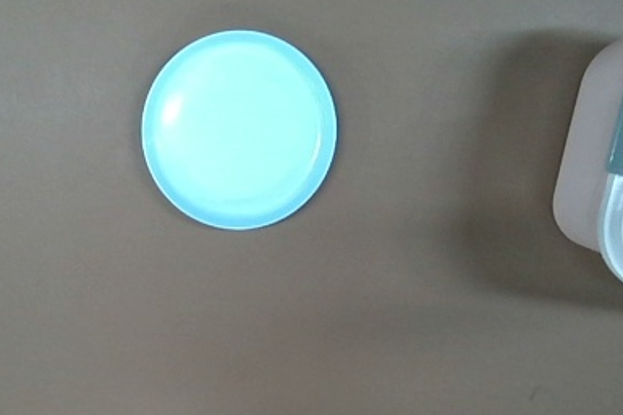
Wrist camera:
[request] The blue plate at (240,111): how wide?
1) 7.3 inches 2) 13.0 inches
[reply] 1) 7.3 inches
